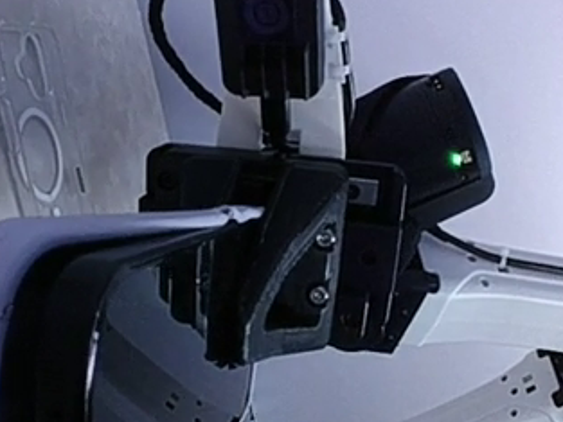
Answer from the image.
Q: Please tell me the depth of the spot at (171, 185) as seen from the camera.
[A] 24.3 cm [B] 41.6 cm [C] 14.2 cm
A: A
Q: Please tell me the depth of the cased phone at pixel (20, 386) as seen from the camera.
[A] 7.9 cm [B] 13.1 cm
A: A
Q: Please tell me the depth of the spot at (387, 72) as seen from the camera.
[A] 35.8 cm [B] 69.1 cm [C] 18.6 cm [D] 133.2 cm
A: B
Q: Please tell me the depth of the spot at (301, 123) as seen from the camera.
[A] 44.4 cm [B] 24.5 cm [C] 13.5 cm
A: B
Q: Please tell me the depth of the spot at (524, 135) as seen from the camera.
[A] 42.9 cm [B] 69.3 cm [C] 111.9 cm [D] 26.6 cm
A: B
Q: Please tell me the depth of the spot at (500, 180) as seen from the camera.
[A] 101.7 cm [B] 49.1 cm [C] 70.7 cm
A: C
